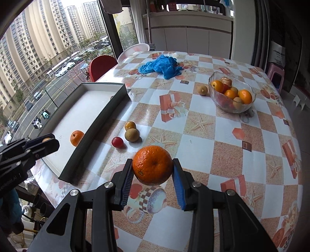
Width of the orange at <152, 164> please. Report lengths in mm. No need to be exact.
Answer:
37 mm
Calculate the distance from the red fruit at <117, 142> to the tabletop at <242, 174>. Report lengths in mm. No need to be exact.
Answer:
234 mm
